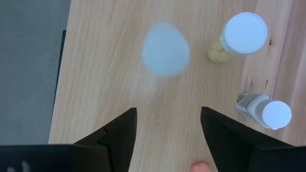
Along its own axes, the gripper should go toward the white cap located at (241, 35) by 0.045 metres to the right and 0.053 metres up.
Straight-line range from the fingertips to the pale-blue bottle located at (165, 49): 0.078 metres.
